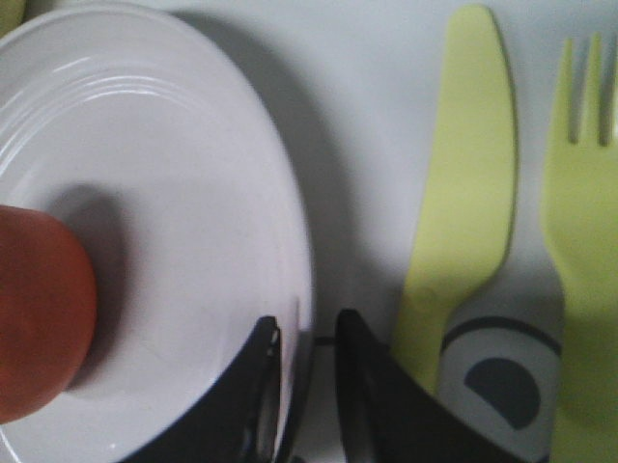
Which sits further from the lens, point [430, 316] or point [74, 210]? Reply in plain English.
Point [74, 210], it's more distant.
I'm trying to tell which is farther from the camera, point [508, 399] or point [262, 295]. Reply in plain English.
Point [262, 295] is the more distant one.
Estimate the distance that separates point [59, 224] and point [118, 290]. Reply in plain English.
Close to 2.9 centimeters.
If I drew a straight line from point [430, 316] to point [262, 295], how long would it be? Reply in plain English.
~4.9 centimeters
